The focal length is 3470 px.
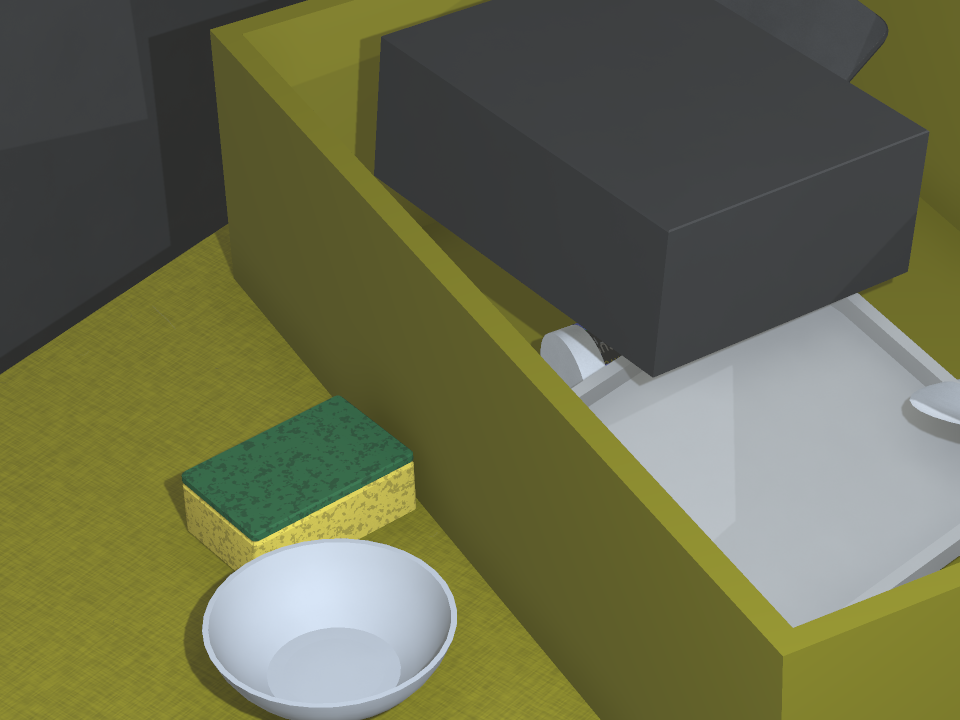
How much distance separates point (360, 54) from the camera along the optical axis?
6.459 ft

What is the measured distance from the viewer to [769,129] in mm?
1819

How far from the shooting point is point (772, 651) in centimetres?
150.6

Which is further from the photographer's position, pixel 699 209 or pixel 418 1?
pixel 418 1

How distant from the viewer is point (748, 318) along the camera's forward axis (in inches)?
71.13

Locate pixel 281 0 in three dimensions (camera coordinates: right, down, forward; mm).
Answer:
(-130, -235, 2267)

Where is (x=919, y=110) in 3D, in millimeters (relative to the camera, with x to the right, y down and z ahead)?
(258, -146, 2033)

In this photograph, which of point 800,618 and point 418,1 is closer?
point 800,618

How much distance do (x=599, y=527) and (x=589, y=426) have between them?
0.049 meters

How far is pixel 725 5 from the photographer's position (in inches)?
76.63

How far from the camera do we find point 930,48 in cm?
199.9

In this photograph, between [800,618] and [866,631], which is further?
[800,618]

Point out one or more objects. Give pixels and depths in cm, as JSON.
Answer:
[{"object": "box", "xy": [649, 166], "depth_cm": 178.0}]

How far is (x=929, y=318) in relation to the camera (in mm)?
1968

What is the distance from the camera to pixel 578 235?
179.1 cm

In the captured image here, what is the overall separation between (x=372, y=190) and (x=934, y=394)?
1.020ft

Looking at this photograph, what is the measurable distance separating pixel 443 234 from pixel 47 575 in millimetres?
362

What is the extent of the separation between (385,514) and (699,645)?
11.97 inches
